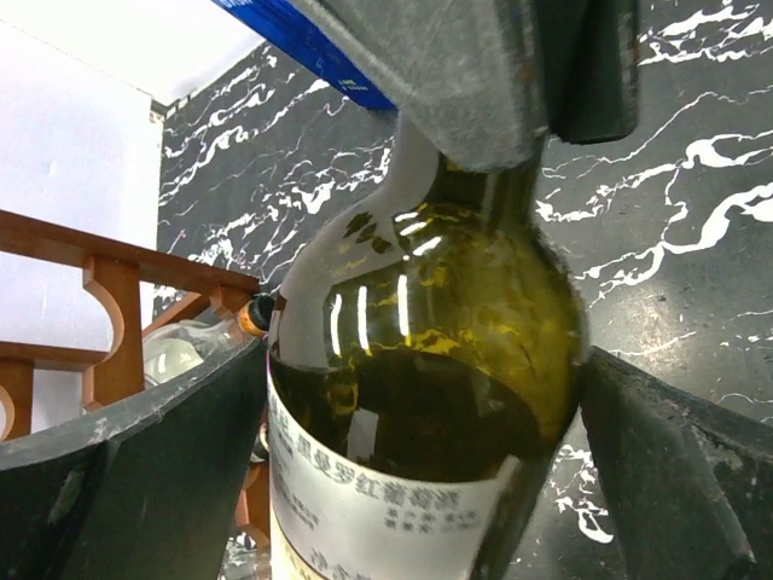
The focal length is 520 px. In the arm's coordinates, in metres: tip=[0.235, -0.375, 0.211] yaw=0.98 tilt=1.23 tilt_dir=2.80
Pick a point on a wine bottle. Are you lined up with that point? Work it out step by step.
Wine bottle: pixel (428, 337)
Spot straight below the gripper: (419, 357)
Gap right in the picture ≈ 0.034 m
Gap up in the picture ≈ -0.005 m, after correcting for the viewing angle (in raw pixels, the point is above the landing spot)
Picture right, in the arm's axes = (cos(yaw), sin(yaw)) = (cos(0.98), sin(0.98)) = (0.557, 0.830)
Picture up, in the arm's axes = (-sin(yaw), cos(yaw)) = (-0.830, 0.557)
Move = gap right × picture right + gap up × picture up = 0.034 × (0.557, 0.830) + (-0.005) × (-0.830, 0.557) = (0.023, 0.025) m
Goal = tip + move = (0.235, -0.375) + (0.023, 0.025) = (0.258, -0.350) m
Length of the move = √(0.023² + 0.025²) = 0.034 m
Lined up (within 0.02 m)? 0.034 ≥ 0.02, so no
